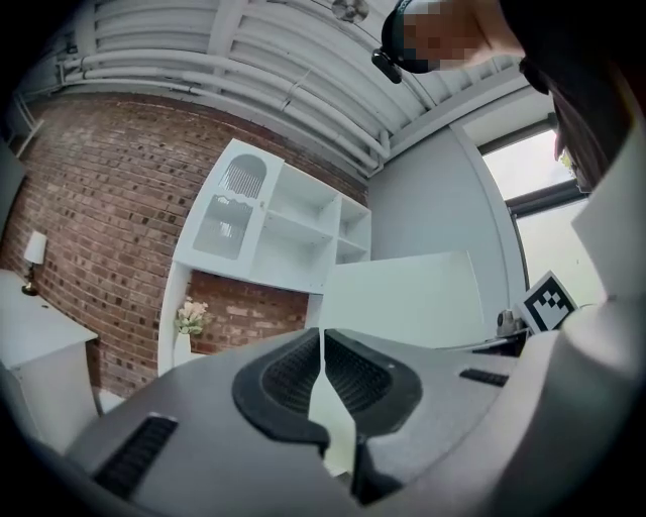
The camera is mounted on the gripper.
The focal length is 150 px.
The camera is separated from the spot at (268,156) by 28 in.
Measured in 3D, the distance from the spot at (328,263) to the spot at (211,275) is 26 in.
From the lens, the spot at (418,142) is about 49 in away.
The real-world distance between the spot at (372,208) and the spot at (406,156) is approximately 28 in.
